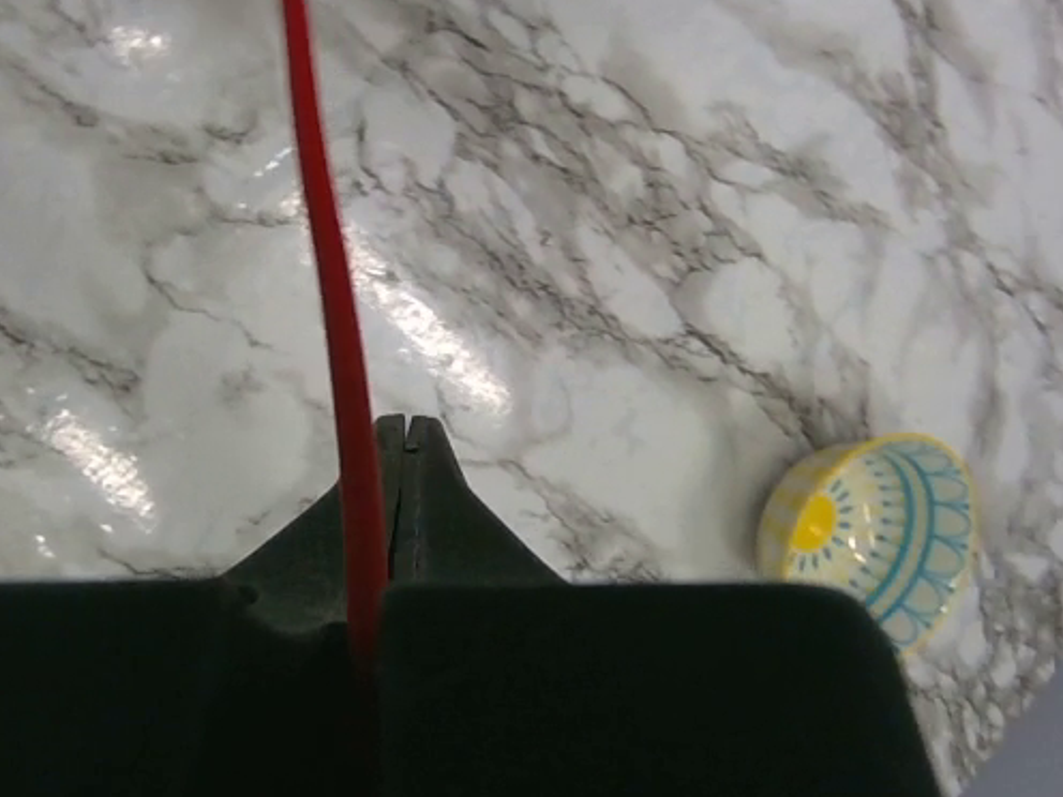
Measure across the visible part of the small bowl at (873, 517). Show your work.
Real size ≈ 10.7 cm
Opposite edges: (789, 472), (967, 574)
Size in pixels = sqrt((967 - 789)^2 + (574 - 472)^2) = 205 px
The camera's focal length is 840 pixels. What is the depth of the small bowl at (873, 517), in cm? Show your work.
Distance from the camera = focal length * real size / size in pixels = 840 * 10.7 / 205 = 43.8 cm
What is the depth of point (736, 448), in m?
0.42
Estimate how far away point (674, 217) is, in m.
0.38
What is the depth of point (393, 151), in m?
0.33
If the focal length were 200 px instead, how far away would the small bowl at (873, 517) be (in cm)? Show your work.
Distance from the camera = focal length * real size / size in pixels = 200 * 10.7 / 205 = 10.4 cm
